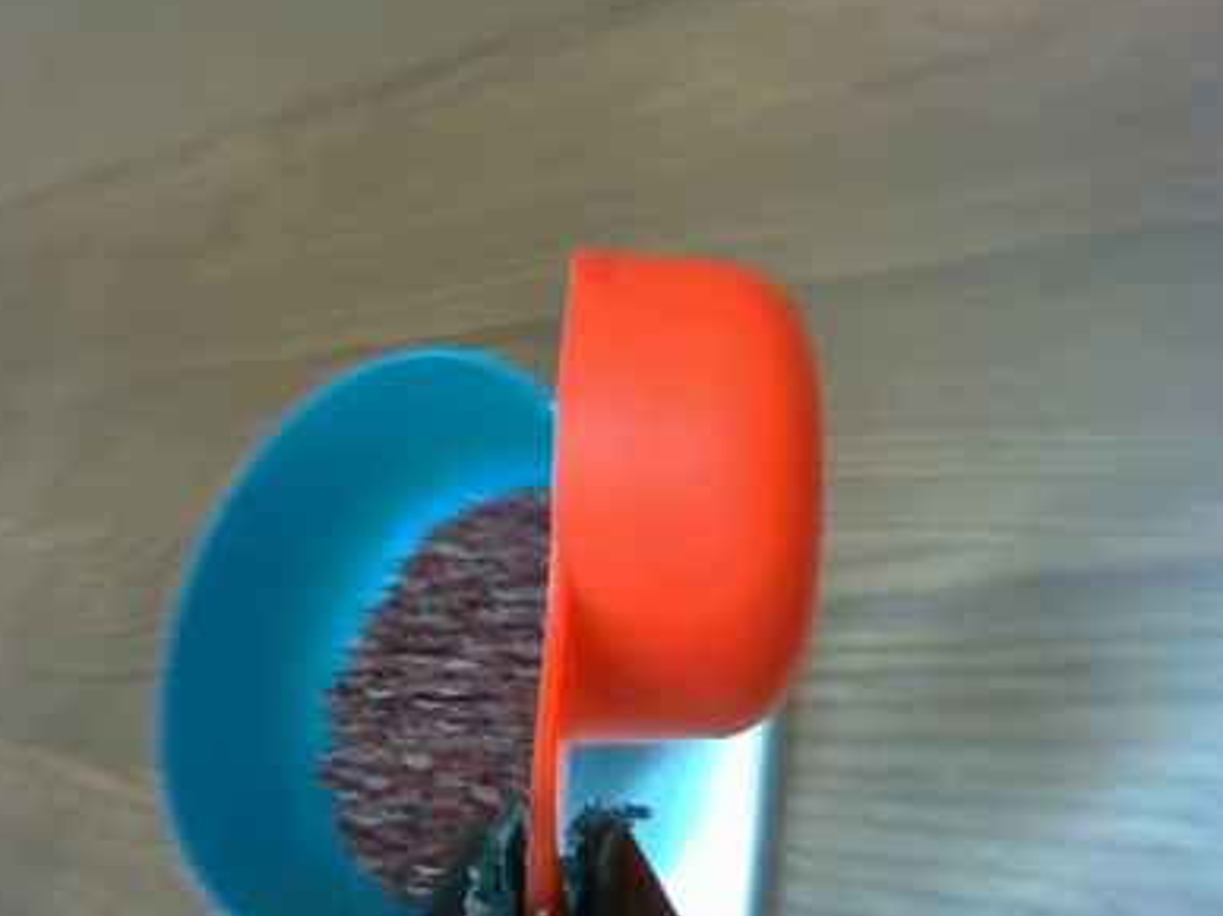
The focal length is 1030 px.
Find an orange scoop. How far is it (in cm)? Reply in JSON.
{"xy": [687, 488], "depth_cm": 10.6}
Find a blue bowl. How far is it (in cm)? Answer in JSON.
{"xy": [428, 431], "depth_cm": 34.2}
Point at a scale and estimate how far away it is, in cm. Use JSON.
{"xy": [693, 781], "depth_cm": 29.9}
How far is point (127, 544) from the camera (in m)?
0.540
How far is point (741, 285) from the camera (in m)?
0.119
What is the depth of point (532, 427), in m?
0.321
